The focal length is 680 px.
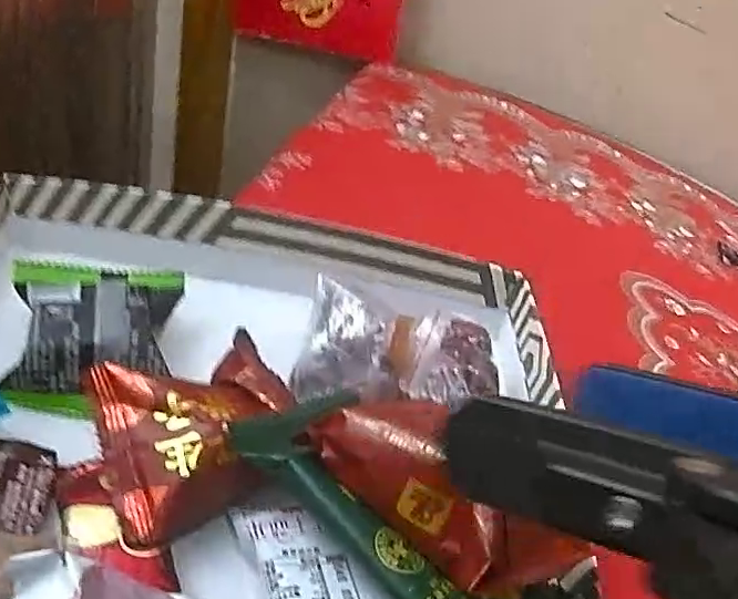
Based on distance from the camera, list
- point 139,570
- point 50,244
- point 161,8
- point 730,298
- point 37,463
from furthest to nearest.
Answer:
point 161,8
point 730,298
point 50,244
point 37,463
point 139,570

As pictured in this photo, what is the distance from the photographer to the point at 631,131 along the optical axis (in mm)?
699

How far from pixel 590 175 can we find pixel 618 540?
51.3 centimetres

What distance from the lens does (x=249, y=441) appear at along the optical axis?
17.0 cm

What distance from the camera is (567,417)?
10.5cm

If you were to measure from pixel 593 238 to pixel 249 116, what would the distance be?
463 millimetres

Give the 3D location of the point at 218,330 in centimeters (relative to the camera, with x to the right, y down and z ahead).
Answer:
(-5.7, 1.2, 25.7)

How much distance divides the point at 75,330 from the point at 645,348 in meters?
0.288

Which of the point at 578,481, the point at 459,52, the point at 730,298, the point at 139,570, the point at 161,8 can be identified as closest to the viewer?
the point at 578,481

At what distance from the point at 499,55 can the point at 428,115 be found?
19.6 cm

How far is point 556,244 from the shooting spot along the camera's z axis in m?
0.418

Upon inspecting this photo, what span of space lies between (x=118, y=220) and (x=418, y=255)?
124mm

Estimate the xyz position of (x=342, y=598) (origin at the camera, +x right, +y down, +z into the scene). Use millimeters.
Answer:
(-4, 73, 156)

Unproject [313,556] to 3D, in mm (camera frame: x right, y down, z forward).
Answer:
(-13, 66, 166)

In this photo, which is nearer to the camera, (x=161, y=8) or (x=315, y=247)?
(x=315, y=247)

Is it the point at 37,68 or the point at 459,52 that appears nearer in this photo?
the point at 37,68

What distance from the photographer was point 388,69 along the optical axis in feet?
2.151

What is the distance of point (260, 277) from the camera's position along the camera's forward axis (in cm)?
28.2

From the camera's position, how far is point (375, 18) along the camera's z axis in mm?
657

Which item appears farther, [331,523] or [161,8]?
[161,8]

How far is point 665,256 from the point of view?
46.9cm

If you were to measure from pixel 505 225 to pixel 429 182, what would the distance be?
0.057 meters

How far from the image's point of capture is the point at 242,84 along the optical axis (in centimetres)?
75.2
